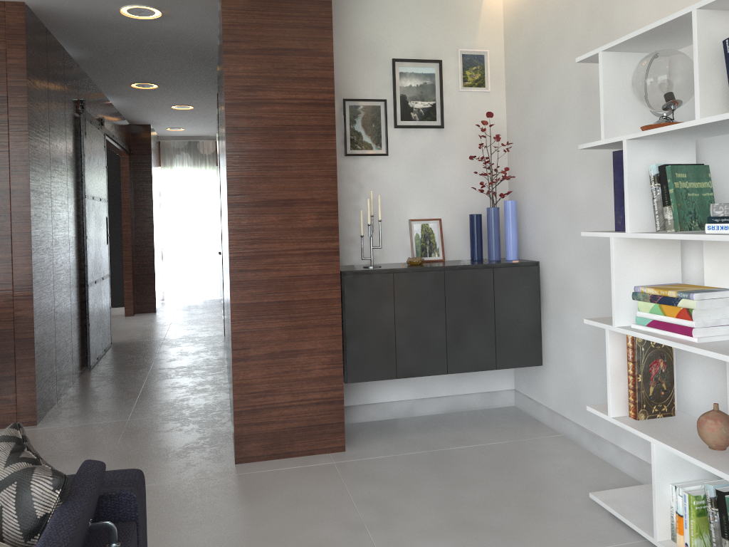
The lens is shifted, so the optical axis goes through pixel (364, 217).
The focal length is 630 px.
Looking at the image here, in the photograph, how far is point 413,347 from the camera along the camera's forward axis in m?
3.34

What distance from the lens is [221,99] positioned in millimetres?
3782

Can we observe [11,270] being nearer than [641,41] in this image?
No

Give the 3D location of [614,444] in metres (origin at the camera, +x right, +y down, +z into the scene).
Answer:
(1.16, 1.06, 2.93)

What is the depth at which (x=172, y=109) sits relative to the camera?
747 cm

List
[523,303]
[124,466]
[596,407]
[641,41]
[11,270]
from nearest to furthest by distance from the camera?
[641,41], [596,407], [124,466], [523,303], [11,270]

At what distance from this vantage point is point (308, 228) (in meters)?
3.17

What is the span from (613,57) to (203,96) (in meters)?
5.15

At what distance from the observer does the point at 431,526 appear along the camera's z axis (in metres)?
2.40

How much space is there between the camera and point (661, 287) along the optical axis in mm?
2271

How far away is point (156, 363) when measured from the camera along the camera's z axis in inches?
212

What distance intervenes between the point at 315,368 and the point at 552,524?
1306 millimetres

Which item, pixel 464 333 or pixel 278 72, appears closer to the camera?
pixel 278 72

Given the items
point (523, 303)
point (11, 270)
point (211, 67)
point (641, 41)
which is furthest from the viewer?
point (211, 67)

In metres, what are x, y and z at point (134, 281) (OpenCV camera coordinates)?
(-3.08, 0.86, 8.42)

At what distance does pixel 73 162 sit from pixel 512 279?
11.7 feet

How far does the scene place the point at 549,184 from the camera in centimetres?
343

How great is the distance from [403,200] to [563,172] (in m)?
0.94

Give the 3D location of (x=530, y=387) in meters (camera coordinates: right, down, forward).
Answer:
(0.98, 1.00, 3.71)

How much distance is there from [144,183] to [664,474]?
7.59 m

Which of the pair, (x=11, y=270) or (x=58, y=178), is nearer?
(x=11, y=270)

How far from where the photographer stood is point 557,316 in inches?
133

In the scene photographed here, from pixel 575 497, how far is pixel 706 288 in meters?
1.05
